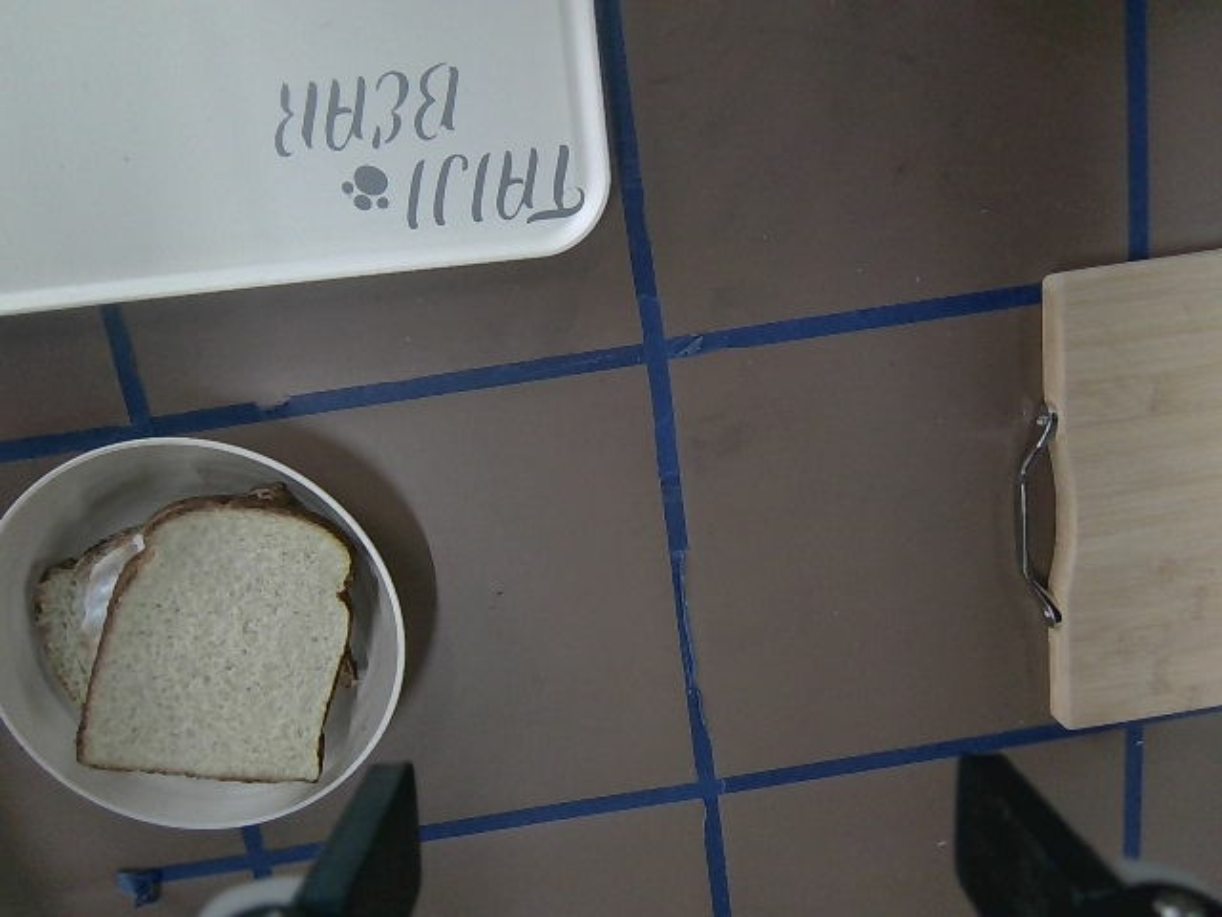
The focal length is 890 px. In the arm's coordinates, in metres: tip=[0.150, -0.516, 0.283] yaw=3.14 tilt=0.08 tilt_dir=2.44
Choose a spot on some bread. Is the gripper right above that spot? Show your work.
Bread: pixel (222, 650)
Spot straight below the gripper: (606, 485)
Offset right in the image ≈ -0.183 m
Offset up in the image ≈ -0.067 m
Image right, in the arm's axes = (cos(yaw), sin(yaw)) = (cos(3.14), sin(3.14)) = (-1.000, 0.002)
Image up, in the arm's axes = (-sin(yaw), cos(yaw)) = (-0.002, -1.000)
Move = offset right × image right + offset up × image up = -0.183 × (-1.000, 0.002) + (-0.067) × (-0.002, -1.000) = (0.183, 0.067) m
Target = tip + move = (0.150, -0.516) + (0.183, 0.067) = (0.333, -0.449) m
Length of the move = √(0.183² + 0.067²) = 0.195 m
Lined up (within 0.02 m)? 0.195 ≥ 0.02, so no
